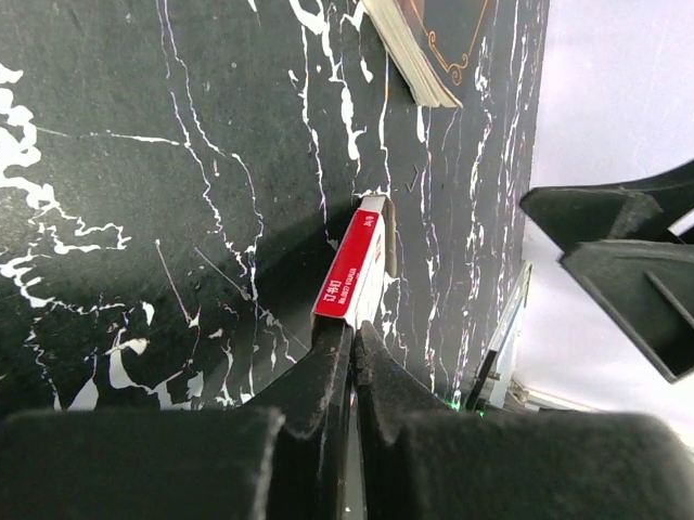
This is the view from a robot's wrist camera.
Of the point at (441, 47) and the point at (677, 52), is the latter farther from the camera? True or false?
true
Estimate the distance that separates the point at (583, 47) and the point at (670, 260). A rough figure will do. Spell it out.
forty-three centimetres
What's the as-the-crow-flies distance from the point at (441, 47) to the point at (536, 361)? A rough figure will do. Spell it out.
seventy-three centimetres
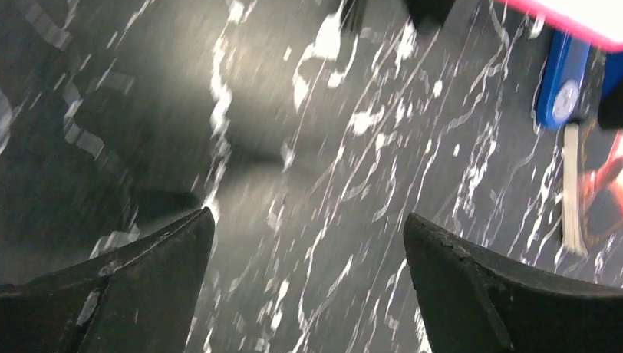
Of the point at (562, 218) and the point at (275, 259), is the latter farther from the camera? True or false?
false
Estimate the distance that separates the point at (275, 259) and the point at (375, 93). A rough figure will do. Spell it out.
eleven centimetres
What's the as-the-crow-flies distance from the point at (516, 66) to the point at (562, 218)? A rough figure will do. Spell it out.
nineteen centimetres
